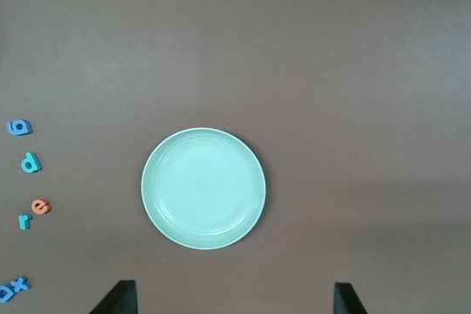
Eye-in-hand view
I'm curious how wide the blue plate is. I need it in cm.
19.9 cm
So how far away from us is the blue plate in this picture in cm?
55.1 cm
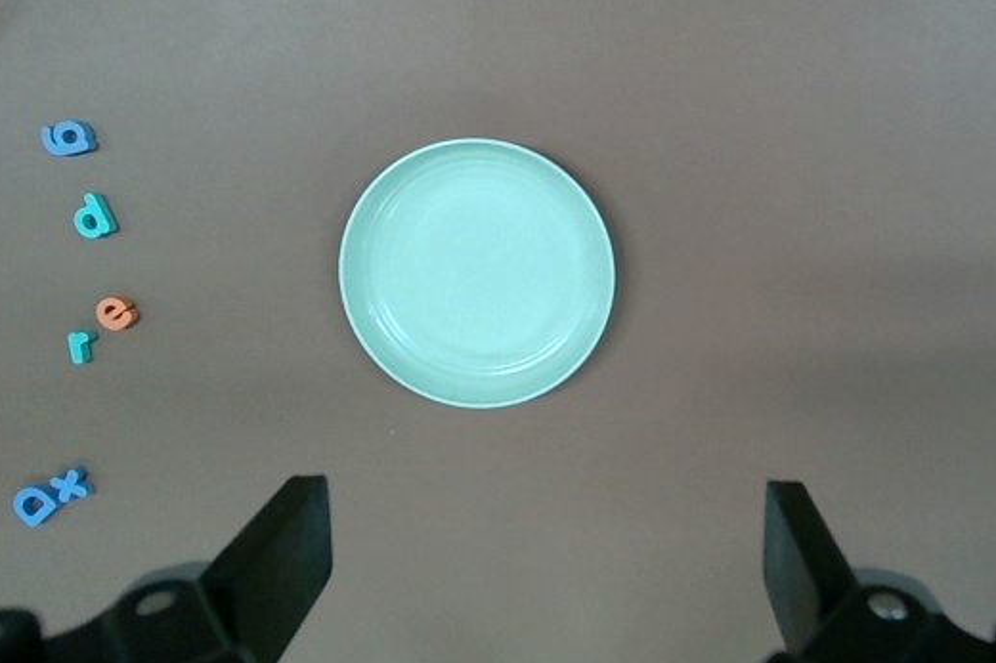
So how far away from us is the blue plate in this picture in cm?
55.1 cm
